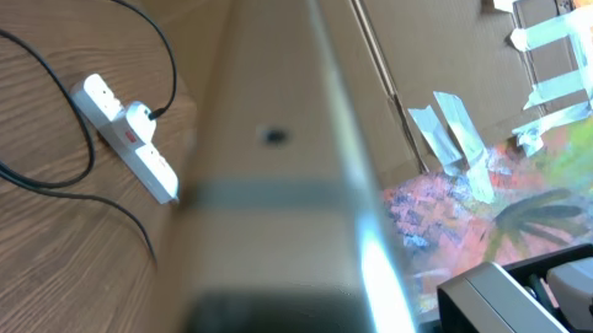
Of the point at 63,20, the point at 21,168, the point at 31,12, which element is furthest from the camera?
the point at 63,20

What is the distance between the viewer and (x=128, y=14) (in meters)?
0.788

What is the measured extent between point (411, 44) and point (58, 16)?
0.731 metres

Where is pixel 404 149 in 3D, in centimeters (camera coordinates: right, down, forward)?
(27.4, -4.3, 103.8)

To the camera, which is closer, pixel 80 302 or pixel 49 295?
pixel 49 295

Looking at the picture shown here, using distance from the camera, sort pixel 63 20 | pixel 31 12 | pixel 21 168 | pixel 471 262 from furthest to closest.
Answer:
1. pixel 471 262
2. pixel 63 20
3. pixel 31 12
4. pixel 21 168

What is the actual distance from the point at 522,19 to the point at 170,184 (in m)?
0.864

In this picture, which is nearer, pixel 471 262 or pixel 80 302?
pixel 80 302

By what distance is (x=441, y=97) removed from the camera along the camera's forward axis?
0.996 meters

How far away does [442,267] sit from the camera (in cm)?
116.2

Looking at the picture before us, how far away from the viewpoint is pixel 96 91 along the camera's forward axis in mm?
505

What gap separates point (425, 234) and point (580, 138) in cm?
45.1

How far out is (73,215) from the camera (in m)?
0.404

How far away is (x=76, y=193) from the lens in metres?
0.425

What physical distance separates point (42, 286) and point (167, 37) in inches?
28.82

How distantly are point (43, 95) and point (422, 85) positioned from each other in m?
0.812

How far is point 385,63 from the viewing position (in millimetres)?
965

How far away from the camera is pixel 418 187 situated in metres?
1.076

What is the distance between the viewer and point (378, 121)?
1010 millimetres

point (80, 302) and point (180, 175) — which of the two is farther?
point (180, 175)

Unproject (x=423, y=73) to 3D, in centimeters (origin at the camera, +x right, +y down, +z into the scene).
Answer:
(30.3, -22.3, 97.4)

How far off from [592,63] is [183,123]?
0.957 metres

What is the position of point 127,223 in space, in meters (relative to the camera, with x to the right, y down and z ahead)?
(-0.214, 0.071, 0.492)
